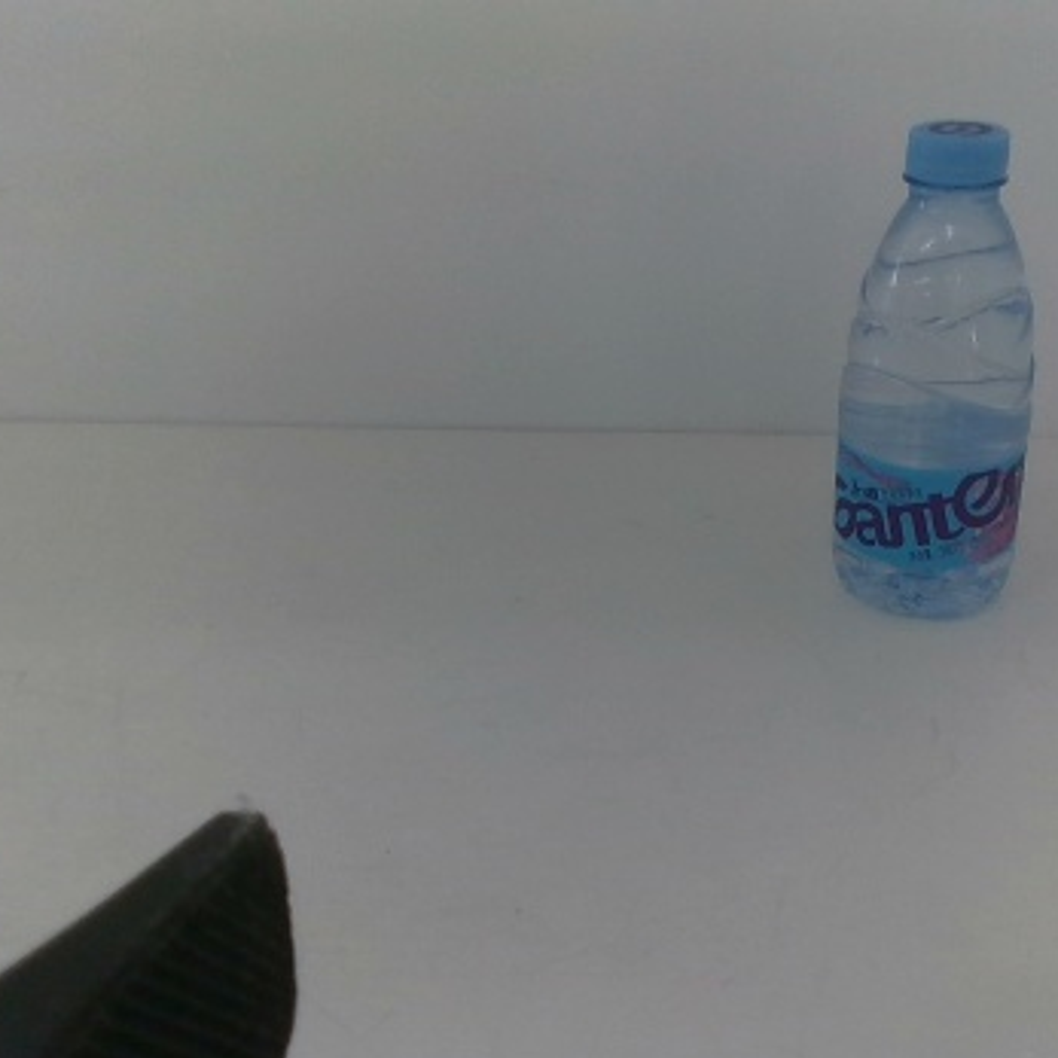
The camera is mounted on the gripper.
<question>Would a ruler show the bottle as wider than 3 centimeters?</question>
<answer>yep</answer>
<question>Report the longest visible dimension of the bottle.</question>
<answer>16.2 centimeters</answer>
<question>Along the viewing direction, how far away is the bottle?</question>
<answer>44.4 centimeters</answer>
